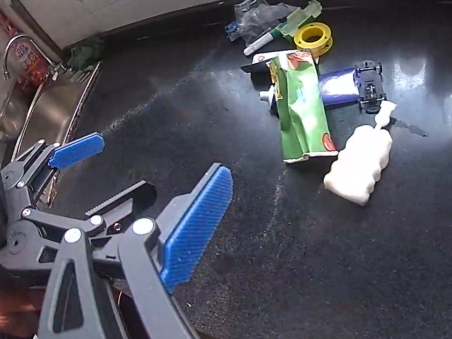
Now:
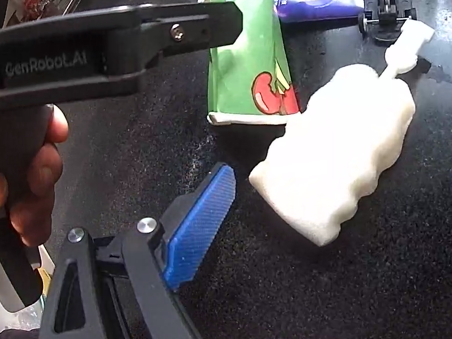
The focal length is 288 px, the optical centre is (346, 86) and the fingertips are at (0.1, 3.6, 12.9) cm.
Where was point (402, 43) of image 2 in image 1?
[381, 113]
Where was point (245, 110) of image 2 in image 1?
[321, 150]
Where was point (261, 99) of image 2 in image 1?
[326, 145]
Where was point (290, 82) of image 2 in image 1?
[330, 137]
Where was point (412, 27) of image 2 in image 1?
[386, 104]
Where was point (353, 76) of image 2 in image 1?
[363, 130]
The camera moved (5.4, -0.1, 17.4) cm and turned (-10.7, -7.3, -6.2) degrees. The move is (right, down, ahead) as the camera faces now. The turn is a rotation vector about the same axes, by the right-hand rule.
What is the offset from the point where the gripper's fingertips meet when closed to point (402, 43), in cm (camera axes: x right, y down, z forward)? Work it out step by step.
Match in image 1: (381, 113)
Lens distortion: small
Corrected for the turn = (381, 113) rotated by (10.7, 7.3, 6.2) degrees = (419, 65)
Parallax in y = 65 - 43 = 22 px
Pixels from centre = 65 - 86 = -21 px
Depth = (focal length * move down - pixels from centre * move ahead) / parallax = (288 * (-0.1) - (-21) * 17.4) / 22 = (-28.8 - (-365.4)) / 22 = 336.6 / 22 = 15.3 cm
Right of the camera = (x - centre x) * depth / focal length = (402 - 346) * 15.3 / 288 = 3.0 cm
Down from the camera = (y - centre y) * depth / focal length = (43 - 86) * 15.3 / 288 = -2.3 cm
Offset = (right, down, depth) - fingertips = (3.0, -2.3, 15.3) - (0.1, 3.6, 12.9) = (2.9, -5.9, 2.4) cm
Would the fingertips close on that exact spot? no
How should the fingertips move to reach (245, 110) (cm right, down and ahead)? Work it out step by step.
Match in image 1: (321, 150)
Lens distortion: small
Corrected for the turn = (321, 150) rotated by (10.7, 7.3, 6.2) degrees = (354, 94)
Parallax in x = 354 - 245 = 109 px
Pixels from centre = 354 - 346 = 8 px
Depth = (focal length * move right - pixels from centre * move ahead) / parallax = (288 * 5.4 - 8 * 17.4) / 109 = (1555.2 - 139.2) / 109 = 1416 / 109 = 13.0 cm
Right of the camera: about -4.7 cm
Down from the camera: about 1.2 cm
Offset = (right, down, depth) - fingertips = (-4.7, 1.2, 13.0) - (0.1, 3.6, 12.9) = (-4.8, -2.4, 0.1) cm
Would the fingertips close on that exact spot? no
